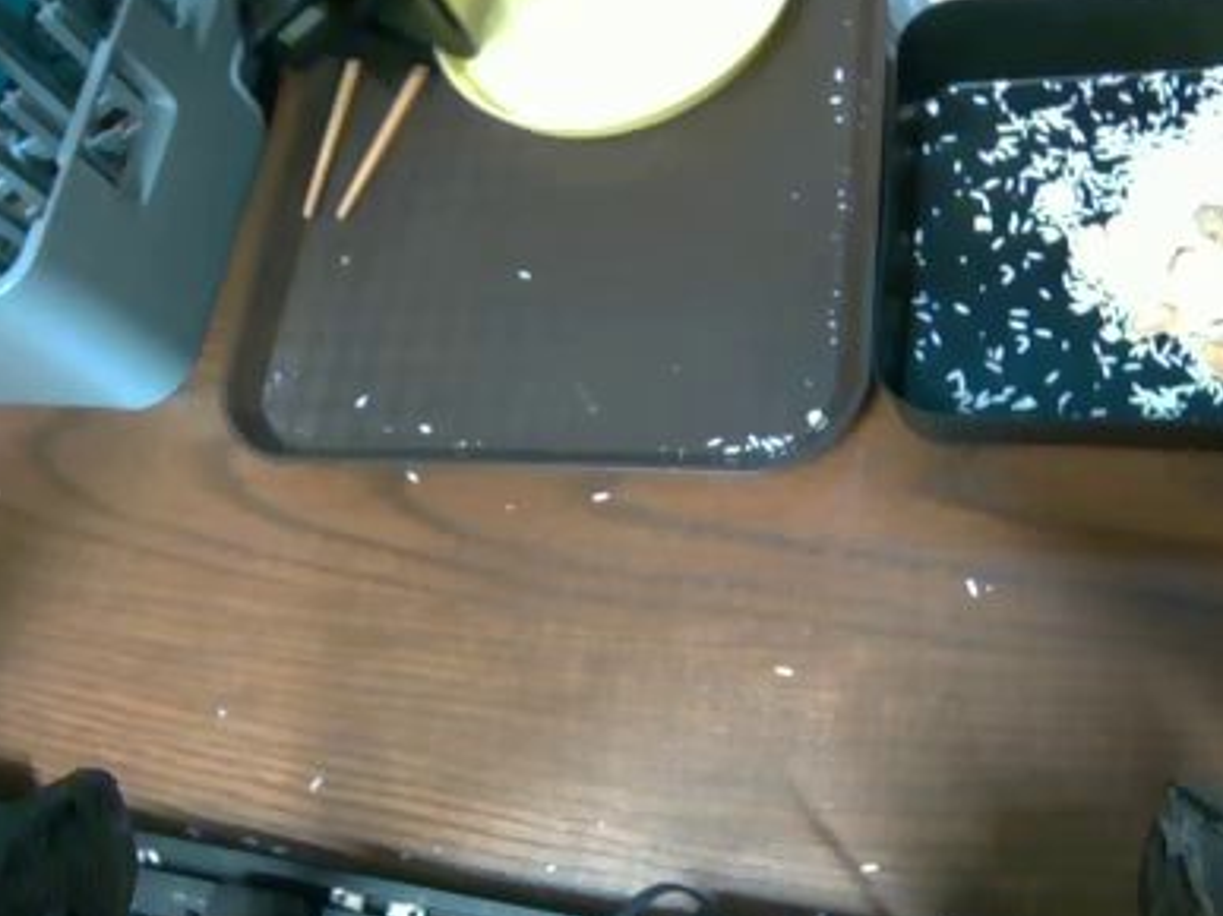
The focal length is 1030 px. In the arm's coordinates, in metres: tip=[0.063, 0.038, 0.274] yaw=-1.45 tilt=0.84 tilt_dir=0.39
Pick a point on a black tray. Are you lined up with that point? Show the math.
Black tray: at (1120, 52)
Where the gripper would land if it went straight down: (864, 884)
Offset right in the image ≈ 0.128 m
Offset up in the image ≈ 0.316 m
Image right, in the arm's axes = (cos(yaw), sin(yaw)) = (cos(-1.45), sin(-1.45)) = (0.121, -0.993)
Image up, in the arm's axes = (-sin(yaw), cos(yaw)) = (0.993, 0.121)
Move = offset right × image right + offset up × image up = 0.128 × (0.121, -0.993) + 0.316 × (0.993, 0.121) = (0.329, -0.089) m
Goal = tip + move = (0.063, 0.038) + (0.329, -0.089) = (0.392, -0.051) m
Length of the move = √(0.329² + (-0.089)²) = 0.341 m
Lined up (within 0.02 m)? 0.341 ≥ 0.02, so no
